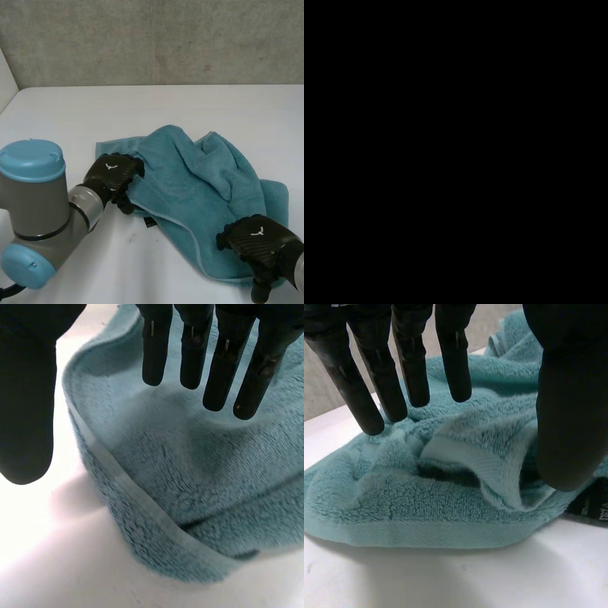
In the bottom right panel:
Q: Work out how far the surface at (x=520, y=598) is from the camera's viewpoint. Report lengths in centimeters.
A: 18.8 cm
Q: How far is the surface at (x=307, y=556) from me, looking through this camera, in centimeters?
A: 25.5 cm
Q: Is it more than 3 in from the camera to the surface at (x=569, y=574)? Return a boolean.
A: True
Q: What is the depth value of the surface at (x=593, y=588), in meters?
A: 0.185 m
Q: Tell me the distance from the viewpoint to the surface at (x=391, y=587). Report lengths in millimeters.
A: 213 mm
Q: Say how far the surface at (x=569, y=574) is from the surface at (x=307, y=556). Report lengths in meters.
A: 0.252 m
